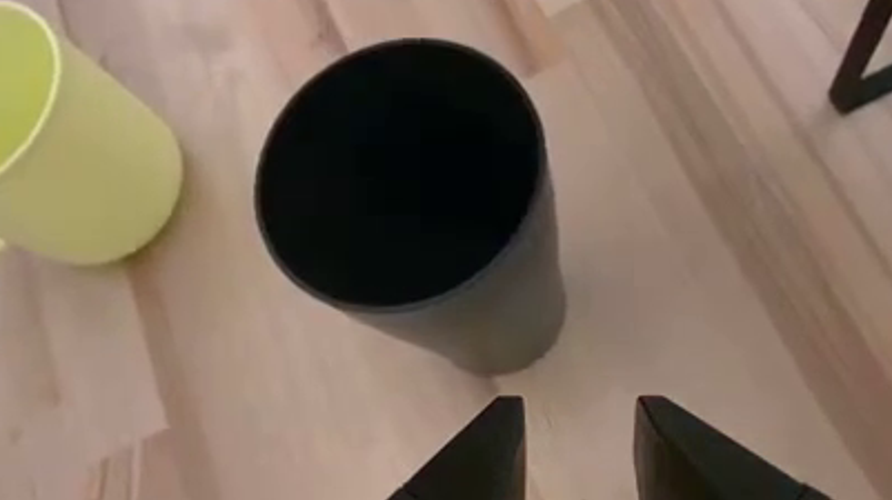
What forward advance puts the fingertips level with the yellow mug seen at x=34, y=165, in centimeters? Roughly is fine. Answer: 17
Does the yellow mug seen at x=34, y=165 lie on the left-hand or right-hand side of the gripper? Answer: left
